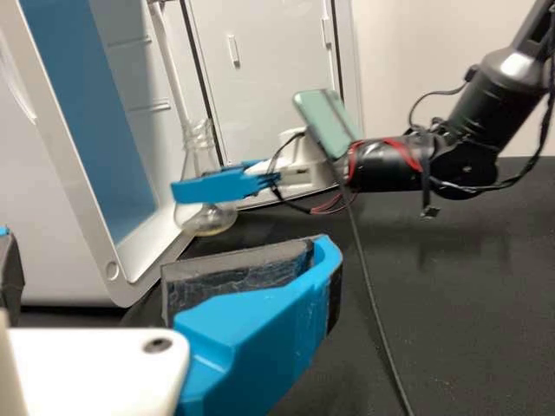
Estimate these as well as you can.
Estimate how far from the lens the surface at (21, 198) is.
14.7 inches, roughly.

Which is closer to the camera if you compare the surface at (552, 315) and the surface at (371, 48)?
The surface at (552, 315) is in front.

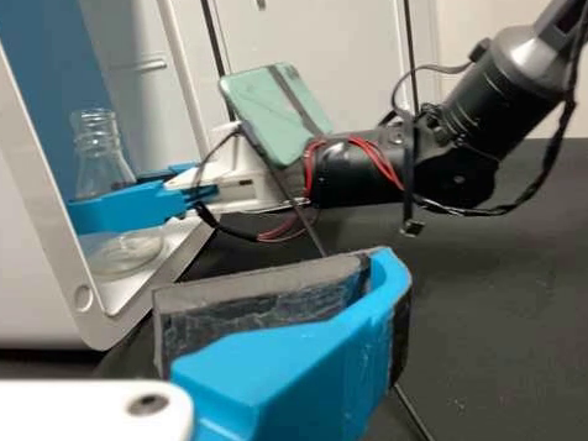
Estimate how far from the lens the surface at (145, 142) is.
23.8 inches, roughly.

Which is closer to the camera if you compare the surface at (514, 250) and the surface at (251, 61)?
The surface at (514, 250) is in front.

